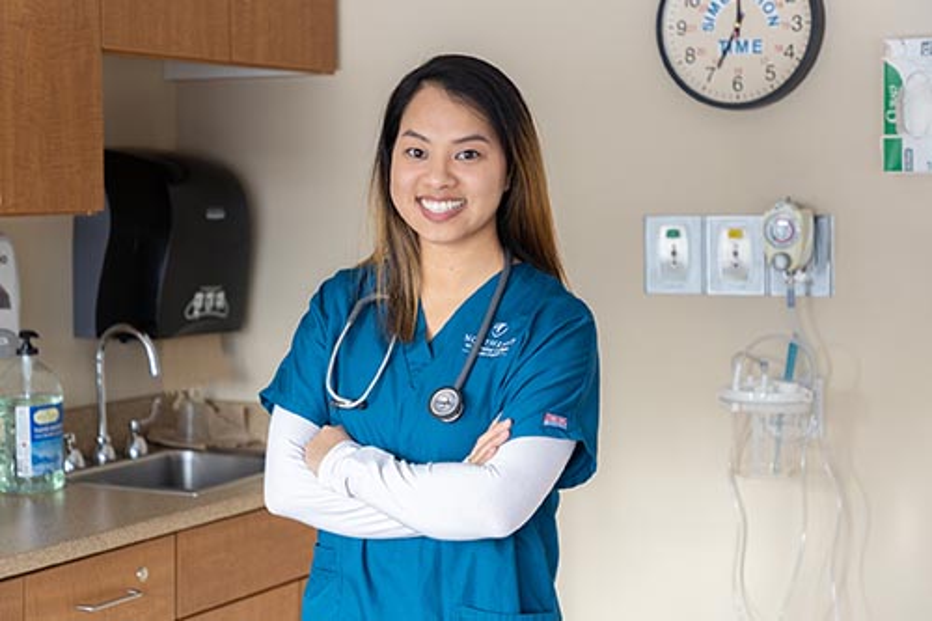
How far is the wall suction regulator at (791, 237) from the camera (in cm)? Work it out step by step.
Edges: (788, 198), (788, 276)
Actual size: about 14.3 cm
Size in pixels = 276 - 198 = 78 px
Focal length: about 1550 px
Distance = focal length * actual size / size in pixels = 1550 * 14.3 / 78 = 284.2 cm
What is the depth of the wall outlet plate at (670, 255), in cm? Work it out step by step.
Edges: (674, 215), (674, 294)
Actual size: about 15.6 cm
Size in pixels = 294 - 215 = 79 px
Distance = focal length * actual size / size in pixels = 1550 * 15.6 / 79 = 306.1 cm
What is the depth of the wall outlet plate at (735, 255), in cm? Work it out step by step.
Edges: (736, 214), (736, 295)
Actual size: about 15.7 cm
Size in pixels = 295 - 214 = 81 px
Distance = focal length * actual size / size in pixels = 1550 * 15.7 / 81 = 300.4 cm
